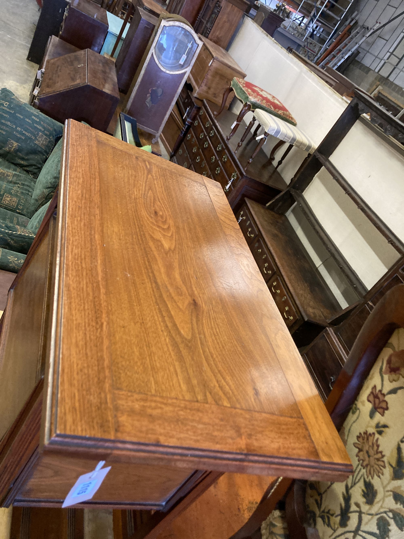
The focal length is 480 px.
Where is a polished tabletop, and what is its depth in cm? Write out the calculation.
Position in the image: (171, 327)
Opposite edges: (66, 128), (260, 473)
Span in pixels = √((260 - 66)² + (473 - 128)²) = 396 px
True span ≈ 73.5 cm
Distance = focal length × true span / span in pixels = 480 × 73.5 / 396 = 89.1 cm
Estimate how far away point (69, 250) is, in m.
0.892
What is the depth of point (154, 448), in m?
0.778
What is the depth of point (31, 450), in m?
0.880
